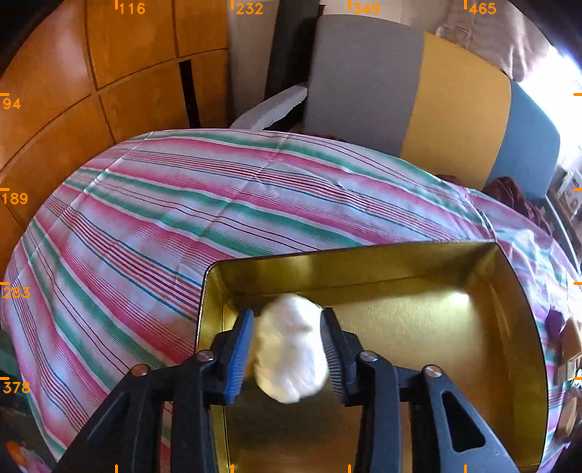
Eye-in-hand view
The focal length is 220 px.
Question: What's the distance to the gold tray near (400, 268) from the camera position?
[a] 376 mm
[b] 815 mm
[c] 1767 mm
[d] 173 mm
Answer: d

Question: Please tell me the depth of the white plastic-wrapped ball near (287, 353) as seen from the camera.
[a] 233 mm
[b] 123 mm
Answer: b

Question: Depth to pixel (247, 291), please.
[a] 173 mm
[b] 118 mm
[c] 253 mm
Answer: a

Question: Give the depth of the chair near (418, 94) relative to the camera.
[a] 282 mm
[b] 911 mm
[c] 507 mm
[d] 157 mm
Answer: c

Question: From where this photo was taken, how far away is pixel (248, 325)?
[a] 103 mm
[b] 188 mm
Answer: a

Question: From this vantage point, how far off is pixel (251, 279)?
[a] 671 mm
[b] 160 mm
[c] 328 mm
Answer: b

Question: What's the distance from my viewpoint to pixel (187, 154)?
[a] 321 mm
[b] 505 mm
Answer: a

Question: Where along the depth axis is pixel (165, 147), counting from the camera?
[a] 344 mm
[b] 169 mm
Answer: a

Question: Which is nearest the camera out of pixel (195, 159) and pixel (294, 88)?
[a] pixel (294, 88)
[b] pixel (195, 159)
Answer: b

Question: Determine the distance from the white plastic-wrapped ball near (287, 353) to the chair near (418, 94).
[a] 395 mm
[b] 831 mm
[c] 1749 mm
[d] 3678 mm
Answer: b

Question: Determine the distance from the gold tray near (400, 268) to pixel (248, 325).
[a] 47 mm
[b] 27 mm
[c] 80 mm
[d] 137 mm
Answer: d

